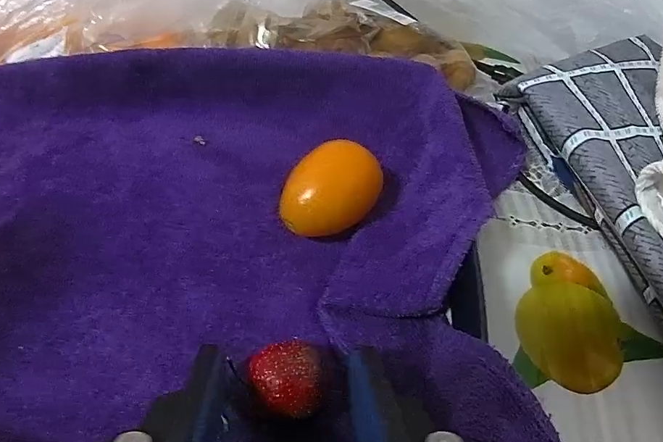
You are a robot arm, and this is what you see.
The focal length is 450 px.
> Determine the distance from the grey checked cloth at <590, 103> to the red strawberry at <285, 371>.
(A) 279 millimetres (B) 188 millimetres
B
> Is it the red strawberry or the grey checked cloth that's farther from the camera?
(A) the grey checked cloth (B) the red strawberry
A
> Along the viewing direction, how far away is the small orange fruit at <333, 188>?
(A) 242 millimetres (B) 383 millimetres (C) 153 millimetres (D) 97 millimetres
C
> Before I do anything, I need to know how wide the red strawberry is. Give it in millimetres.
19 millimetres
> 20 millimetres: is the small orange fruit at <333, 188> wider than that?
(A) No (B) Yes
B
